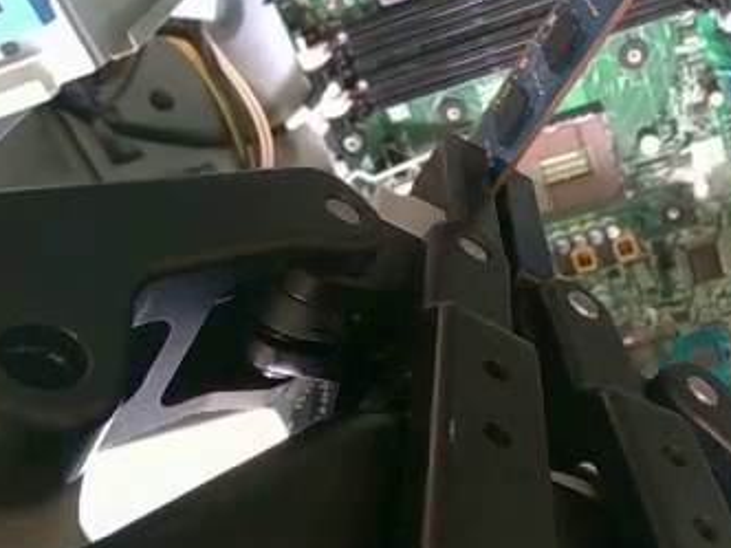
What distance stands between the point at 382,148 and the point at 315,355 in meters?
0.253

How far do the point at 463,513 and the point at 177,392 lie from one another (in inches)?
1.78

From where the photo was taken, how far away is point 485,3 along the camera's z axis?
31.5cm

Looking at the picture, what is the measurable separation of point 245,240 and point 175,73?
0.280m

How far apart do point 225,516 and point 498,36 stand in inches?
11.04

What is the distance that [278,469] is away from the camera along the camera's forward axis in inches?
3.04

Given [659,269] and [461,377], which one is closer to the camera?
[461,377]

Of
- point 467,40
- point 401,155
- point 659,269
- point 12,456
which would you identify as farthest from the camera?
point 659,269

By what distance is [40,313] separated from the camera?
77 mm

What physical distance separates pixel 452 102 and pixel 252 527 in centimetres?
29.1

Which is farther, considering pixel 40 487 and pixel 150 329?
pixel 150 329

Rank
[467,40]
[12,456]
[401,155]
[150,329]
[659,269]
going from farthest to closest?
[659,269] > [401,155] > [467,40] > [150,329] > [12,456]

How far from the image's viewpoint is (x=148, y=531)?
0.222 ft

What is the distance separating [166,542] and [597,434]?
0.047 metres

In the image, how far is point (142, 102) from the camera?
1.208 feet

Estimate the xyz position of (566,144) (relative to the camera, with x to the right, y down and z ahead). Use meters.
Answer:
(0.083, -0.053, 0.348)

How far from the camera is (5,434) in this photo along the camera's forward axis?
69 millimetres

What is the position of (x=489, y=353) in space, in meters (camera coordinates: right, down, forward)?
(0.014, 0.008, 0.094)

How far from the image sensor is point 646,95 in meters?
0.336

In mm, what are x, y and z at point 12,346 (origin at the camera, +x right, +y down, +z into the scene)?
(-28, 6, 73)

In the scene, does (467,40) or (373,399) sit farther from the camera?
(467,40)

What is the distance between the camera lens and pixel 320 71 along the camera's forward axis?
32.4cm

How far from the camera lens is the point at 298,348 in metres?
0.111
